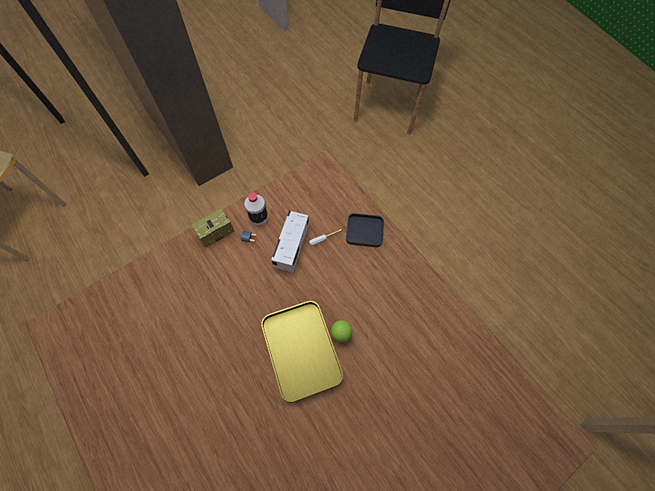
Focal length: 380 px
Operator: Checking: how far is the box near (213, 227) from my camera right now? Use m. Leave out the unit.
Robot: 1.30
Operator: Could you tell me how far apart the tray near (364, 230) and the box near (213, 227) really are? Use m. Leave out the unit.
Robot: 0.53
Operator: Please report the distance between the lens and the tray near (364, 230). Use m. Leave out the unit.
Robot: 1.38
Operator: For this image, determine the depth of the bottle near (256, 209). Use m. Leave out the unit.
Robot: 1.29
Operator: distance from camera to point (324, 359)? Use m. Leave out the unit.
Robot: 1.19
Operator: need distance point (374, 433) to the bottle near (256, 209)
Use m. Leave out the unit.
Robot: 0.79
Operator: Which one is closer to the lens, point (379, 245) or point (533, 266), in this image?
Robot: point (379, 245)
Operator: Tell me which of point (374, 433) and point (395, 219) sits nearer to the lens.
Robot: point (374, 433)
